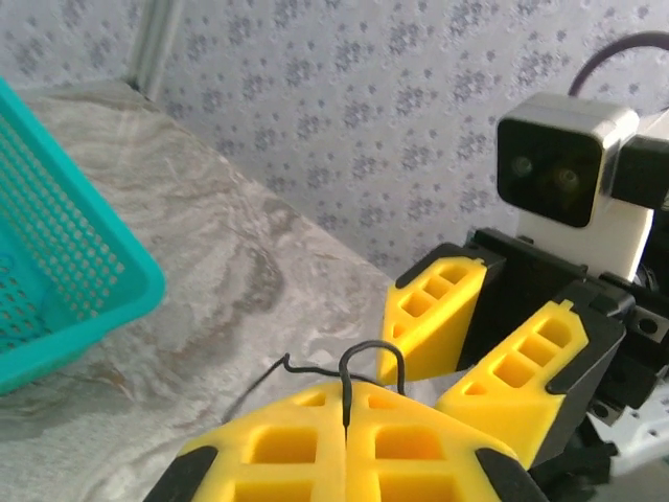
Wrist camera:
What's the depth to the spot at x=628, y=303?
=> Depth: 0.152 m.
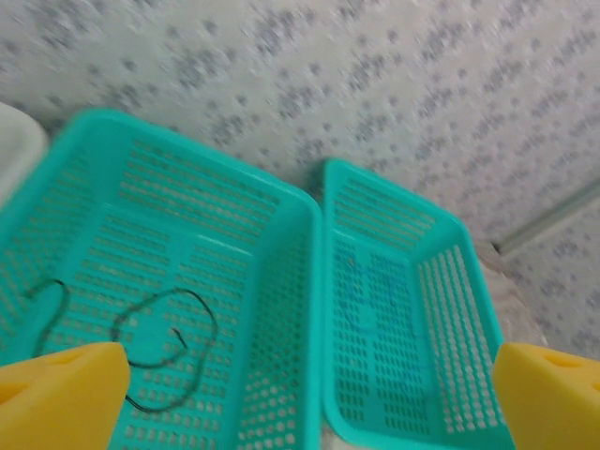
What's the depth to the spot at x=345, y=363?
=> Depth: 0.447 m.
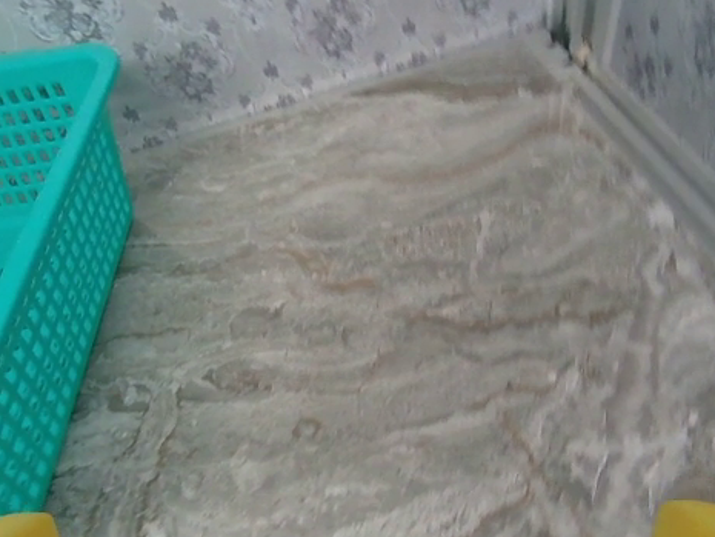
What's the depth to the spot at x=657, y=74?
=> Depth: 0.456 m.
